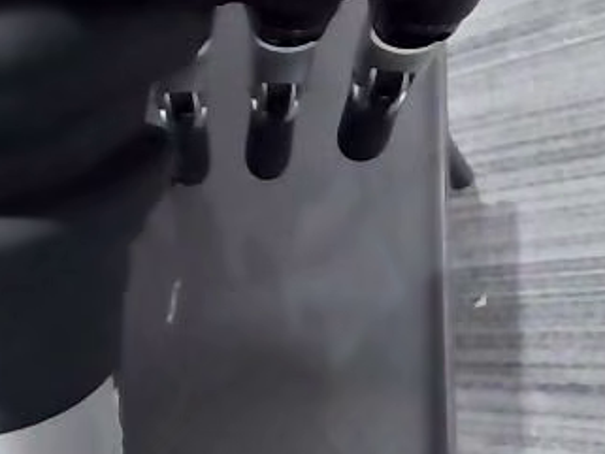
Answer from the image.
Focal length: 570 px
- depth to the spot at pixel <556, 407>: 597 mm
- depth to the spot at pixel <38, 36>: 41 mm
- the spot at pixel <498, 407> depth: 621 mm
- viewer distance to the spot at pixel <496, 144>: 689 mm
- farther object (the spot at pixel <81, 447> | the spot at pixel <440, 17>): the spot at pixel <440, 17>
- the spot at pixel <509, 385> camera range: 621 mm
